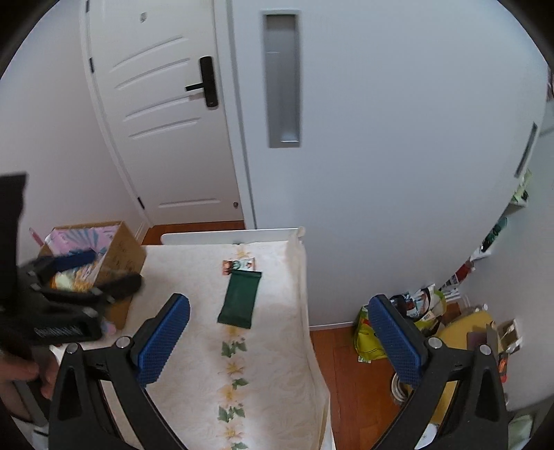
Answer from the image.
pixel (364, 110) distance to camera: 23.7 cm
pixel (295, 289) depth (from camera): 32.3 cm
pixel (306, 233) range from camera: 42.6 cm
camera depth of pixel (272, 107): 23.8 cm
pixel (133, 260) camera depth: 33.0 cm
pixel (250, 198) camera distance: 35.3 cm
pixel (436, 269) depth estimate: 61.3 cm
